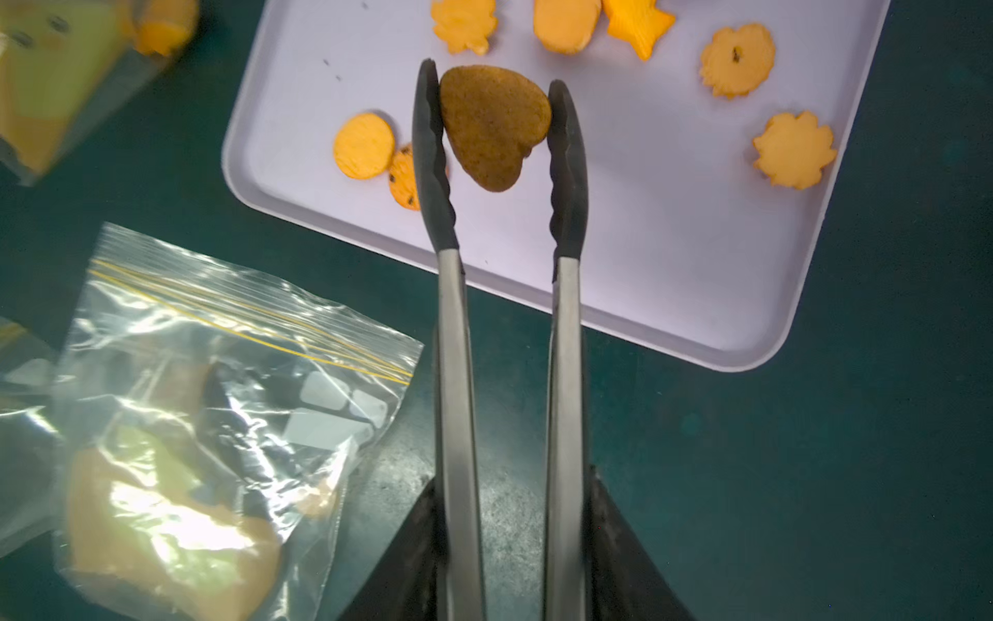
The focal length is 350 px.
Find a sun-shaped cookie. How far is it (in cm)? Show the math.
Position in the image: (794, 149)
Edge pixels: (766, 126), (821, 172)
Span in pixels = sqrt((821 - 766)^2 + (172 - 126)^2) = 72 px
Physical span ≈ 4.1 cm
Distance from the camera = focal length * physical span / span in pixels = 350 * 4.1 / 72 = 19.9 cm
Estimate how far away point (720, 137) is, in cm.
21.6
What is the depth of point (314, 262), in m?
0.24
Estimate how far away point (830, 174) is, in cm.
20.8
